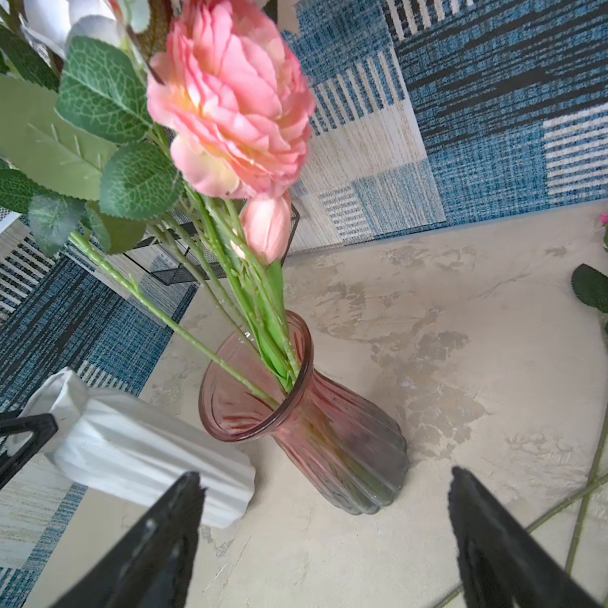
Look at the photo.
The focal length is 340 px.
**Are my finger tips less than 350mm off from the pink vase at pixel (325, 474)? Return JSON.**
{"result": true}

